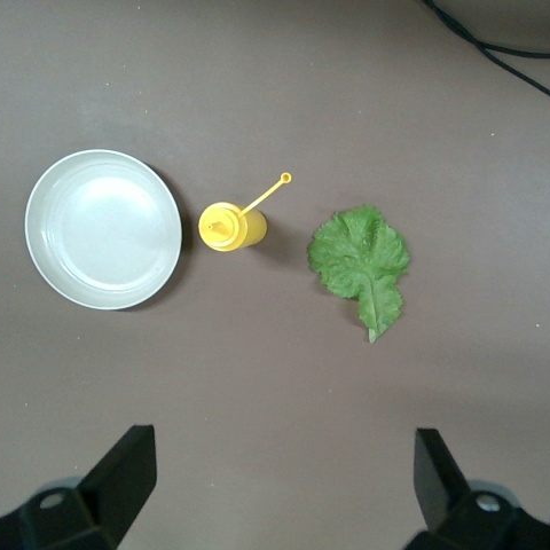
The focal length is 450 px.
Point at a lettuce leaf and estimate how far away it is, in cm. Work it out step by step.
Location: (361, 258)
Endpoints: (328, 220), (401, 307)
Apparent size = √((401 - 328)² + (307 - 220)²) = 114 px
True size ≈ 14.3 cm
Depth = focal length · true size / apparent size = 450 · 14.3 / 114 = 56.4 cm
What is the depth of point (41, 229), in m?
0.56
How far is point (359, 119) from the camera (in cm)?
54.7
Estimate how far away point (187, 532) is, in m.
0.62
